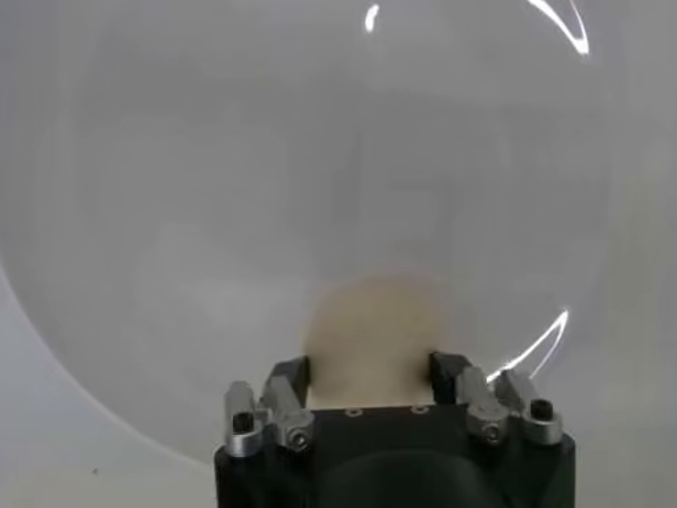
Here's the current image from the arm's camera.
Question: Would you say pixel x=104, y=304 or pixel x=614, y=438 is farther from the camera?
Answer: Pixel x=614, y=438.

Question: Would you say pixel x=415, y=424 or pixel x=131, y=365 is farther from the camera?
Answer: Pixel x=131, y=365.

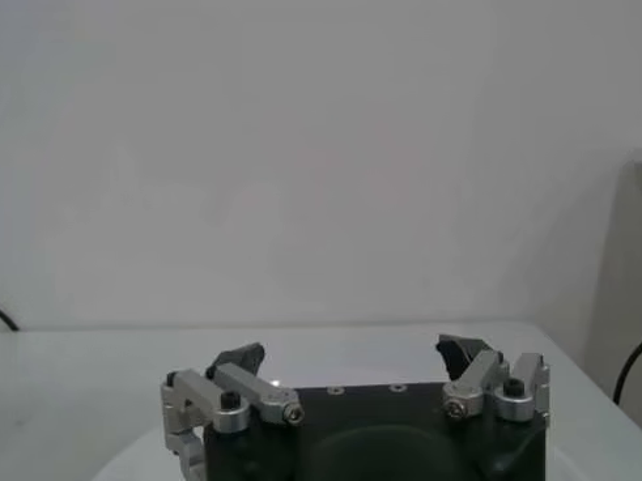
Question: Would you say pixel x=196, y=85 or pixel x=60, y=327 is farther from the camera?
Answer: Pixel x=60, y=327.

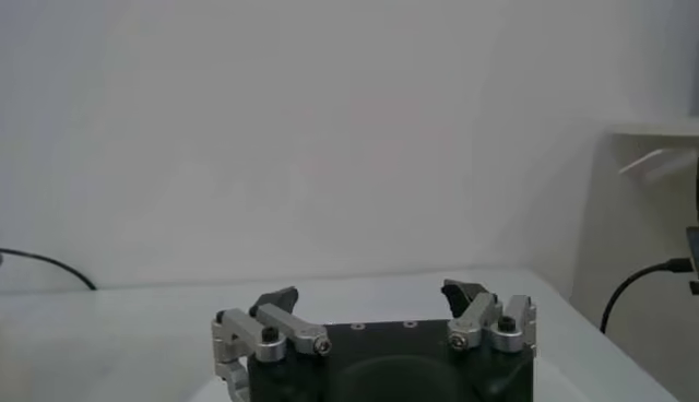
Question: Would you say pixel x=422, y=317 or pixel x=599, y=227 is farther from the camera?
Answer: Pixel x=599, y=227.

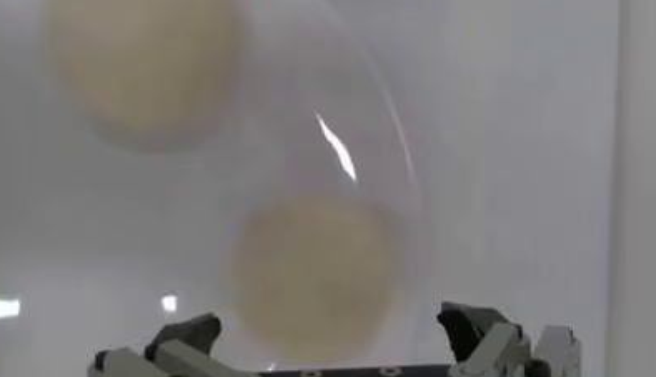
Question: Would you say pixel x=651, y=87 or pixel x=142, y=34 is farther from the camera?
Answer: Pixel x=651, y=87.

